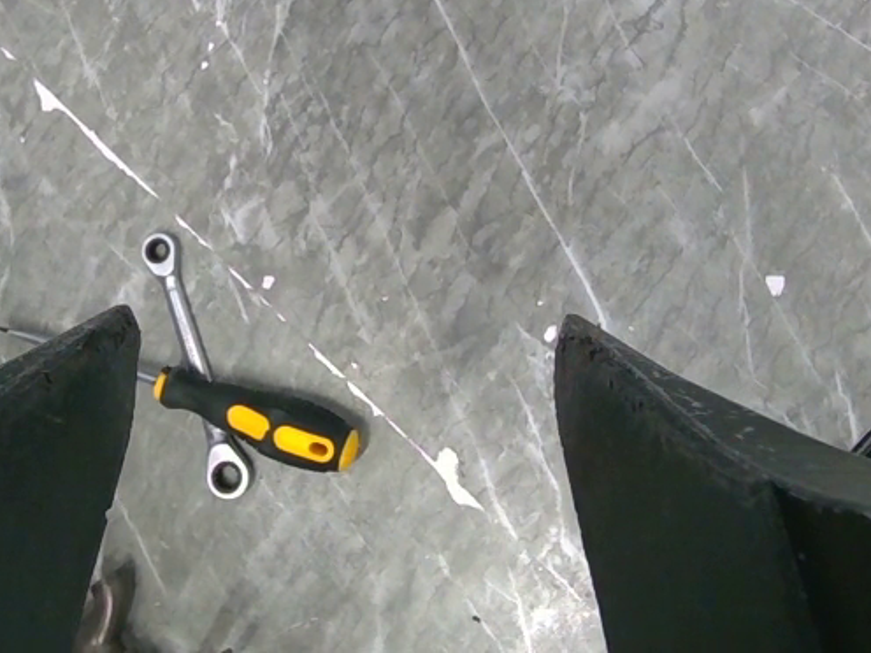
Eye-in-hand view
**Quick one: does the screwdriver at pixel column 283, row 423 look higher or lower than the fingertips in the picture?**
Lower.

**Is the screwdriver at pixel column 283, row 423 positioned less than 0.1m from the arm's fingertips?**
No.

